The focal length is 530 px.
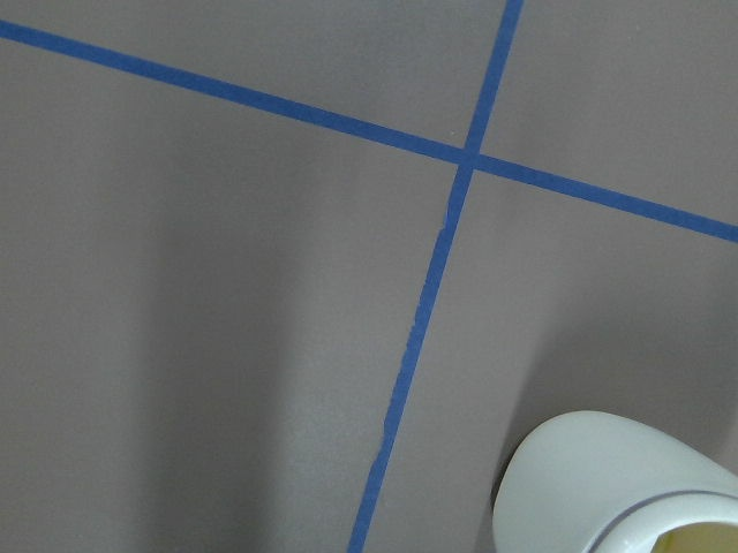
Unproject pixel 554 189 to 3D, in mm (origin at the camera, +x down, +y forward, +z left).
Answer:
(-54, 335, -115)

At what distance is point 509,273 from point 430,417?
0.107 meters

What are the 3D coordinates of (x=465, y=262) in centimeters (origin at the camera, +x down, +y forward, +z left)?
(-0.8, 33.9, -6.0)

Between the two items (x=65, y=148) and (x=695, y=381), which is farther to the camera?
(x=695, y=381)

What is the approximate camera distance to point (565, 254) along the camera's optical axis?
0.340m

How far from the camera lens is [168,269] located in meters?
0.335

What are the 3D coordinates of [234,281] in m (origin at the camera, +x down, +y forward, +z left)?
(0.004, 0.337, 0.086)

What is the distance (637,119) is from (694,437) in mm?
213

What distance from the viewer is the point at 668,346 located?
34.7 cm

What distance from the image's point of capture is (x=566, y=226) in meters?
0.338

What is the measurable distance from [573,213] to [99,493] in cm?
35.7

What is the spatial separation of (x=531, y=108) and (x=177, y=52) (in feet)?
0.717

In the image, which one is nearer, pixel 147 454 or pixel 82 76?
pixel 82 76

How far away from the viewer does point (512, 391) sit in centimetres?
34.8

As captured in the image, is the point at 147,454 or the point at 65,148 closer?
the point at 65,148

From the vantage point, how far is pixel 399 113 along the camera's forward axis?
328mm

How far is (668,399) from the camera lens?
351 millimetres

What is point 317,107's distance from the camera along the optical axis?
12.87 inches

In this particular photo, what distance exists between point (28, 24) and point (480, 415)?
1.215 ft

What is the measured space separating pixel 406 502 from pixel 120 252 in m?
0.246

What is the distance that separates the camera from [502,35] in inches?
12.78
